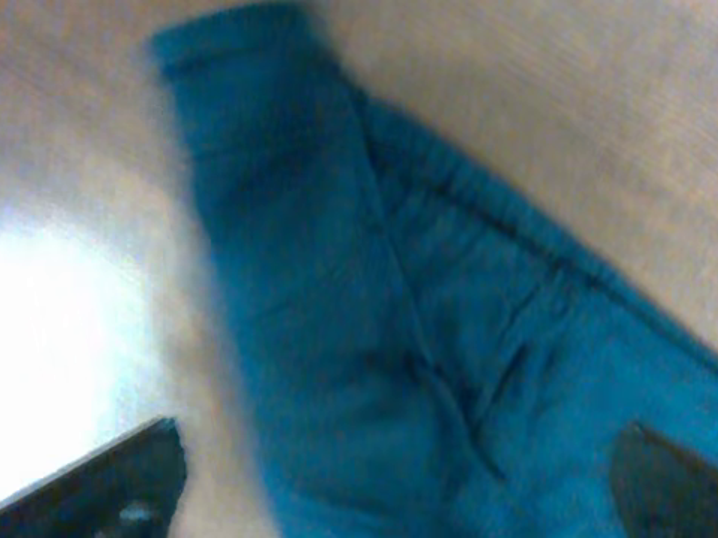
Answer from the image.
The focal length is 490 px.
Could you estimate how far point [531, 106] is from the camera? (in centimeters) The distance between the lens and point [531, 106] is 30.4 cm.
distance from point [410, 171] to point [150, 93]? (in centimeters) Taking depth into account, point [410, 171] and point [150, 93] are 18.2 cm apart.
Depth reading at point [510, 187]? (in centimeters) The camera is separated from point [510, 187] by 30.1 cm.
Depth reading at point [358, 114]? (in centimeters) Along the camera's viewing axis, point [358, 114] is 31.5 cm out.
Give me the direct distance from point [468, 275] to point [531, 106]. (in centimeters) As the crow flies, point [468, 275] to point [531, 106] is 11.7 cm.
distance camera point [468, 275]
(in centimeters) Point [468, 275] has a depth from the camera of 29.6 cm.
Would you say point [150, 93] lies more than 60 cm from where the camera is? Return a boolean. false
